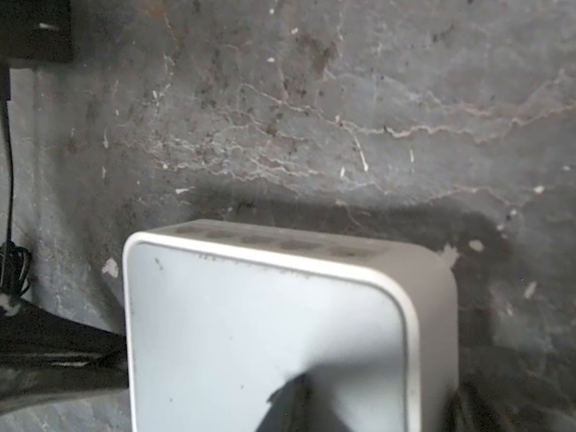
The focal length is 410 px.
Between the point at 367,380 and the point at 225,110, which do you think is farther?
the point at 225,110

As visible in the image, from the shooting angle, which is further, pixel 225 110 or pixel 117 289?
pixel 117 289

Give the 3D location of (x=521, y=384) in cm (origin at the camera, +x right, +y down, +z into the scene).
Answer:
(5.2, 3.5, 8.7)

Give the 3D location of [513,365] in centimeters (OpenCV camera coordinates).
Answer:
(5.0, 3.1, 8.7)

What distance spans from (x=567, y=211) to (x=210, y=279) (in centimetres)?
8.7

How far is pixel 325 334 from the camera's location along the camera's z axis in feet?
0.302

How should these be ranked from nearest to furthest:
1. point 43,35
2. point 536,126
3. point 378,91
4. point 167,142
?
point 536,126 → point 378,91 → point 167,142 → point 43,35

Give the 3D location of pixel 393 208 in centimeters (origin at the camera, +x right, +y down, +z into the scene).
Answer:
(2.7, -0.2, 10.3)

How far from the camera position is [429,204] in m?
0.096

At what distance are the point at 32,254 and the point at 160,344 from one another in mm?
154

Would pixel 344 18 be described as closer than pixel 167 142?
Yes

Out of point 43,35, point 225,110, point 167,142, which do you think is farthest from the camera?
point 43,35

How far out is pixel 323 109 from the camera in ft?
0.373

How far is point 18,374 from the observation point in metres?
0.161

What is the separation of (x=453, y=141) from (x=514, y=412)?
0.059 m

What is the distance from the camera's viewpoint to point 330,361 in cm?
9.2

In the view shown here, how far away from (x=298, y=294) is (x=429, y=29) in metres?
0.065

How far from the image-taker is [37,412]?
0.275 meters

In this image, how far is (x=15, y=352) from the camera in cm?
17.2

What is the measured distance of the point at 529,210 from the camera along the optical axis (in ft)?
0.261

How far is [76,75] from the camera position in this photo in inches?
8.04

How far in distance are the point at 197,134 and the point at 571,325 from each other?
0.125m

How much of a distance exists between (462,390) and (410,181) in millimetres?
45
